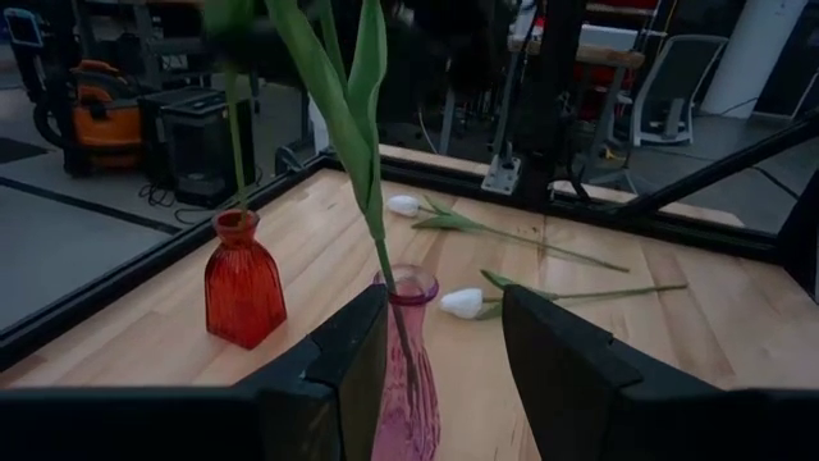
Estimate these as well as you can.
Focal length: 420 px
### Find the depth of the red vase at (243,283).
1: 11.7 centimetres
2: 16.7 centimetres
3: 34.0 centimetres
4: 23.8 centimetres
3

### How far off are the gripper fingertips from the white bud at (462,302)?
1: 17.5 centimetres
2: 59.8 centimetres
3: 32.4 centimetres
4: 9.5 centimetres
3

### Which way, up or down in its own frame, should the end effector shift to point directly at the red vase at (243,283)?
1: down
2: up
1

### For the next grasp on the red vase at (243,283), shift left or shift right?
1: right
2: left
2

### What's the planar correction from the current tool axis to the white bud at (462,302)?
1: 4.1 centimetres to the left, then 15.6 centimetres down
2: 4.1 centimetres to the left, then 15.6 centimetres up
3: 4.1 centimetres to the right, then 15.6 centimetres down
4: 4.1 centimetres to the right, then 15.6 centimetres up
3

